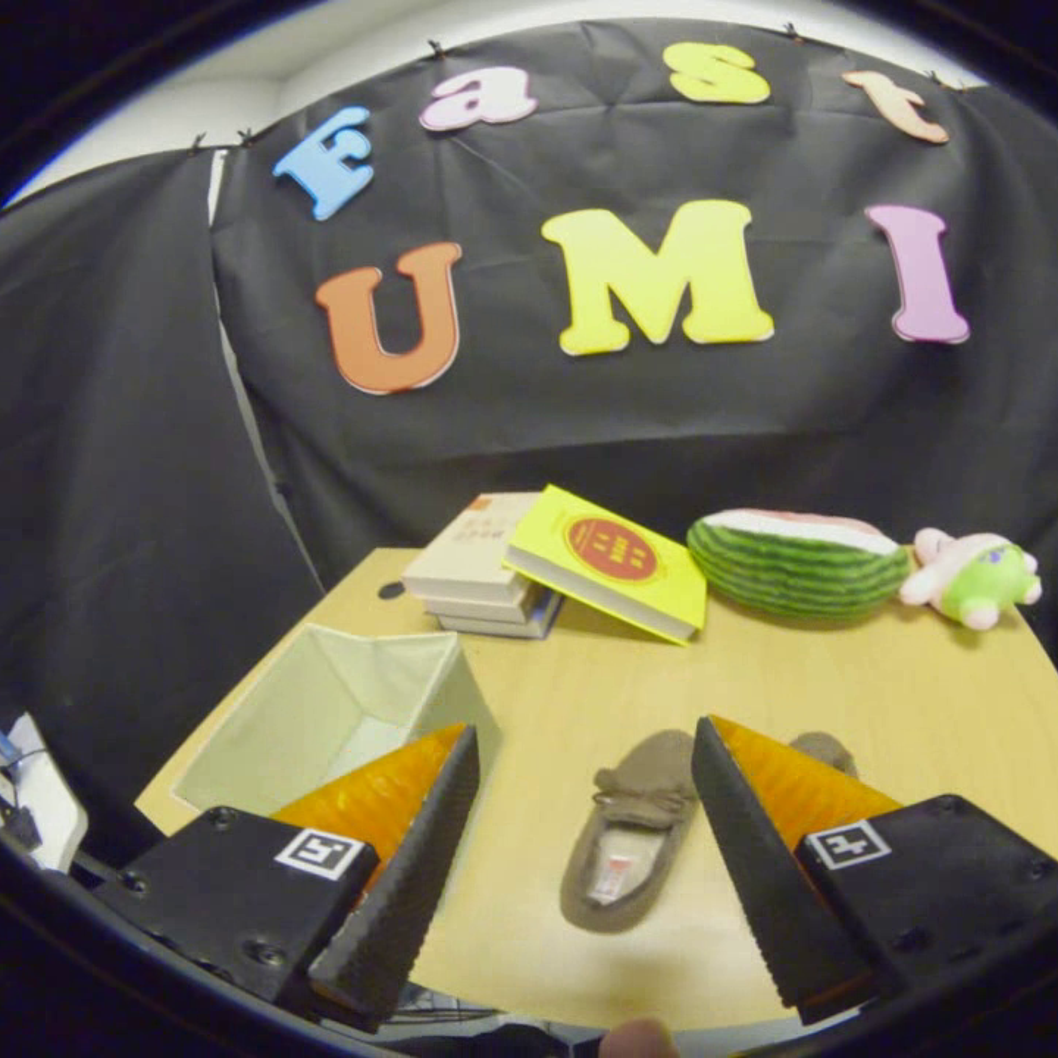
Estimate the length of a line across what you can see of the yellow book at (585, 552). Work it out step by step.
Real size ~ 26.1 cm
Edges: (519, 522), (704, 607)
Size in the image = sqrt((704 - 519)**2 + (607 - 522)**2) = 204 px
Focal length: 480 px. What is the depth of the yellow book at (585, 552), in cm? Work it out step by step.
Distance from the camera = focal length * real size / size in the image = 480 * 26.1 / 204 = 61.4 cm
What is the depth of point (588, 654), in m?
0.602
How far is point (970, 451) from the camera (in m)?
0.627
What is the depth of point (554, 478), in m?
0.819
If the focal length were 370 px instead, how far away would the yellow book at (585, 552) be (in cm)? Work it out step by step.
Distance from the camera = focal length * real size / size in the image = 370 * 26.1 / 204 = 47.3 cm
